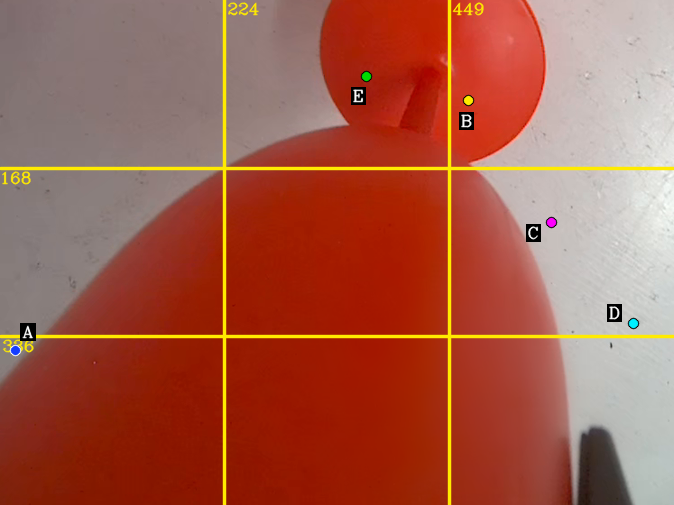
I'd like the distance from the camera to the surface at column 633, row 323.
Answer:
261 mm
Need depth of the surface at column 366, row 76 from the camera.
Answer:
227 mm
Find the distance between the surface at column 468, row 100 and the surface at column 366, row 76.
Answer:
38 mm
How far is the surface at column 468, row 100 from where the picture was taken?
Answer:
220 mm
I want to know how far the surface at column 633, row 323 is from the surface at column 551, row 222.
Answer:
61 mm
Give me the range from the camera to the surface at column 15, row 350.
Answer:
377 mm
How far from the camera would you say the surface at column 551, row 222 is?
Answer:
251 mm
